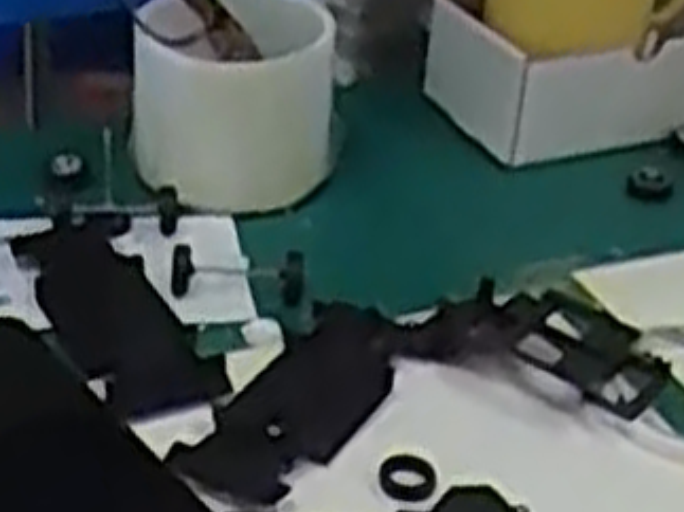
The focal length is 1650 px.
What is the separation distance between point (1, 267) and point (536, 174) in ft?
0.855

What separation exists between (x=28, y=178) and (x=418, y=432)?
0.817 feet

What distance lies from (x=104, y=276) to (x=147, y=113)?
83 mm

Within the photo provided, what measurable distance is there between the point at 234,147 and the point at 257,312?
3.40 inches

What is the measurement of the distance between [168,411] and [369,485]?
8.2 centimetres

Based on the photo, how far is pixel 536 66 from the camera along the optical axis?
2.491ft

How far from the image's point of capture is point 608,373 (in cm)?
62.5

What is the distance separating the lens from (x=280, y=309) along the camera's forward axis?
2.181 feet

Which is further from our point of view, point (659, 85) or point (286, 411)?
point (659, 85)

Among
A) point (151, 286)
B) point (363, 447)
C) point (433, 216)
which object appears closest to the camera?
point (363, 447)

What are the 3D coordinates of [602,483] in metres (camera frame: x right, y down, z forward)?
(0.092, 0.081, 0.587)

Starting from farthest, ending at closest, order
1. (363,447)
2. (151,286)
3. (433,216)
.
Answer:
(433,216), (151,286), (363,447)

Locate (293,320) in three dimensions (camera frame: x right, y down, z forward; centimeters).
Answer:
(-2.0, 2.6, 66.3)

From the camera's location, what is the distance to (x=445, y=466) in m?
0.582

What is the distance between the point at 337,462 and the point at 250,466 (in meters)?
0.031

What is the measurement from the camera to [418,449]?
23.13 inches

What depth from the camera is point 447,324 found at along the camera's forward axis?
648 mm

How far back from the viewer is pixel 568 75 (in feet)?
2.536

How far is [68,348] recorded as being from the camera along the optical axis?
0.634 m

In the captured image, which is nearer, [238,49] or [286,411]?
[286,411]

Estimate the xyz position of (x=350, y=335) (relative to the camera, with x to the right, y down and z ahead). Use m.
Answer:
(0.003, 0.031, 0.641)

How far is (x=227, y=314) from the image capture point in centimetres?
65.5
